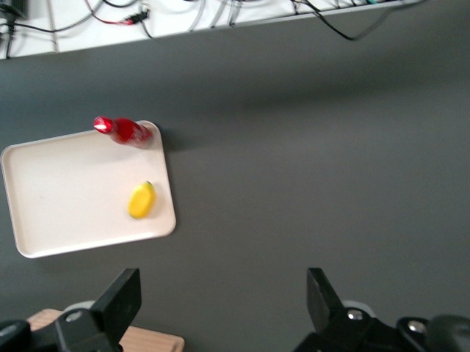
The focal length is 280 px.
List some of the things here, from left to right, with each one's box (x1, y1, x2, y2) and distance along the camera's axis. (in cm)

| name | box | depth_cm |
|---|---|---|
| white tray | [1, 121, 176, 258] | 66.0 |
| red bottle | [94, 117, 152, 147] | 51.4 |
| yellow mango | [128, 181, 156, 219] | 62.1 |

